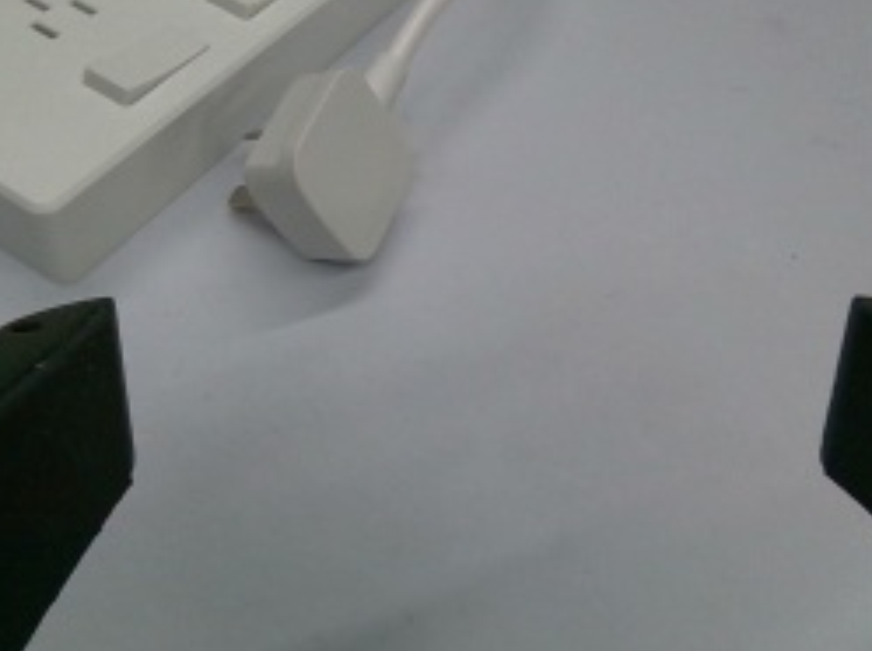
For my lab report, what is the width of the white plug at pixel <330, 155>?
0.037 meters
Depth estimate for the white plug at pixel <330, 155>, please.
0.169 meters
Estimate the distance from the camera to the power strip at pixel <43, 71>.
0.177 meters
